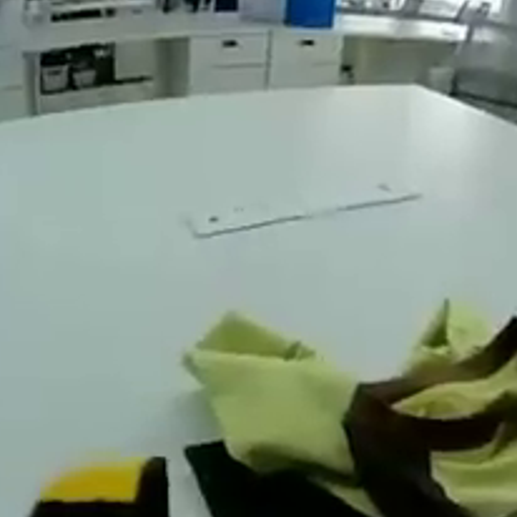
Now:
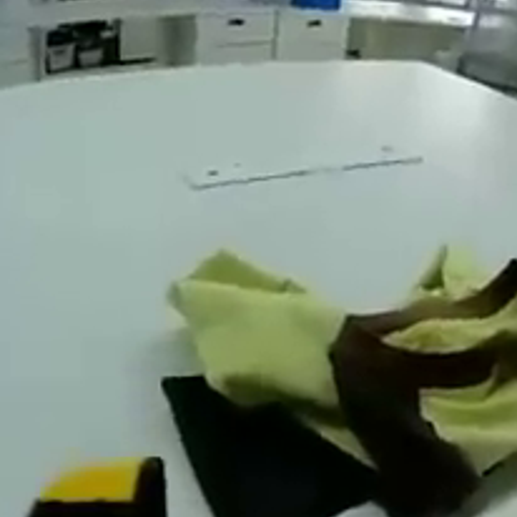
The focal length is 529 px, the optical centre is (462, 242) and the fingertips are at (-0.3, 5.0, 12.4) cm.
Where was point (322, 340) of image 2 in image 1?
[335, 408]
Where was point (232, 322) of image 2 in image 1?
[245, 388]
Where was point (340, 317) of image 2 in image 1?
[351, 385]
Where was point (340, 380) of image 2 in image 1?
[353, 446]
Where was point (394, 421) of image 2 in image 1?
[405, 480]
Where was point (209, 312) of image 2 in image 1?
[223, 379]
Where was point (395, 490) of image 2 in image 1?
out of view
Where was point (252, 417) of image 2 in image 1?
[270, 482]
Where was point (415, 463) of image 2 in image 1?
out of view
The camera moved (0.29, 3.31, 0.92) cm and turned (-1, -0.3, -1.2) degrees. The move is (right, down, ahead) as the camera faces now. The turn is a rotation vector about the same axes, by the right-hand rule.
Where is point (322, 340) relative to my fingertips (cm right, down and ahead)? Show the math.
In image 1: (335, 408)
Lens distortion: too large to triangulate
Estimated depth ≈ 28.5 cm
Right of the camera ≈ -7.8 cm
Down from the camera ≈ 5.5 cm
From the fingertips = (right, down, depth) − fingertips = (-7.8, 5.5, 28.5) − (-0.3, 5.0, 12.4) = (-7.5, 0.5, 16.1) cm
Between the fingers? no
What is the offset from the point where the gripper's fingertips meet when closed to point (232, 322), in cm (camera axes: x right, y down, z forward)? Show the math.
In image 1: (245, 388)
Lens distortion: too large to triangulate
Estimated depth ≈ 27.3 cm
Right of the camera ≈ -12.8 cm
Down from the camera ≈ 4.5 cm
From the fingertips = (right, down, depth) − fingertips = (-12.8, 4.5, 27.3) − (-0.3, 5.0, 12.4) = (-12.5, -0.5, 14.9) cm
Between the fingers? no
